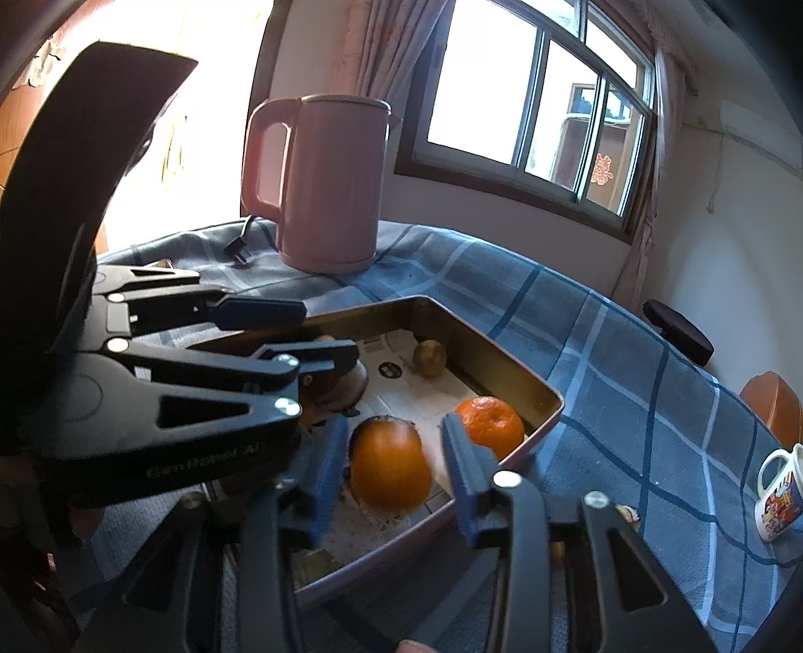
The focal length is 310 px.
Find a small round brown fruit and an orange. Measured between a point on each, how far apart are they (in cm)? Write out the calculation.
Small round brown fruit: at (430, 354), depth ~ 23.0 cm
Orange: at (492, 425), depth ~ 16.0 cm
Difference in the image plane ~ 4.5 cm
Depth difference = 23.0 - 16.0 = 7.0 cm
Distance = sqrt(difference in the image plane**2 + depth difference**2) = sqrt(4.5**2 + 7.0**2) = 8.3 cm
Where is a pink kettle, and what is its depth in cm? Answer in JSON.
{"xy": [330, 196], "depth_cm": 32.9}
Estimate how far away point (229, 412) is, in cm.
7.3
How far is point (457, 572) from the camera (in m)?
0.118
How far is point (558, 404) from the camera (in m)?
0.172
